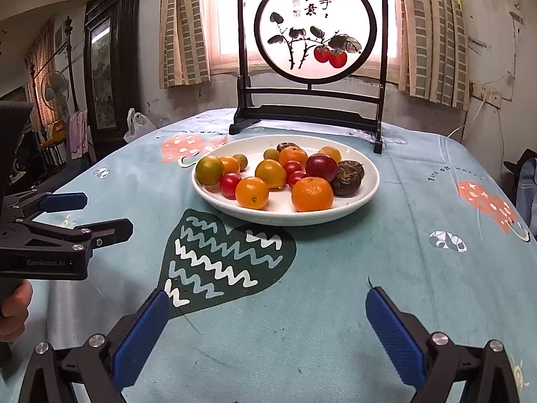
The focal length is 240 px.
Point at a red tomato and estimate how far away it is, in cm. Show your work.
Position in the image: (229, 183)
Endpoints: (225, 196), (232, 173)
Span in the image = sqrt((232 - 225)**2 + (196 - 173)**2) = 24 px
Physical span ~ 3.0 cm
Distance = focal length * physical span / span in the image = 240 * 3.0 / 24 = 30.0 cm
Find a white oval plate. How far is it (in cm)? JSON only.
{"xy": [273, 216], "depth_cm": 21.6}
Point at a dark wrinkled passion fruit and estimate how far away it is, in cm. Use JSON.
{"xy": [347, 181], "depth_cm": 27.8}
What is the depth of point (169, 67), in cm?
95.4
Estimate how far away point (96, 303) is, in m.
0.17
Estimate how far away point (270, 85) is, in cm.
108.1
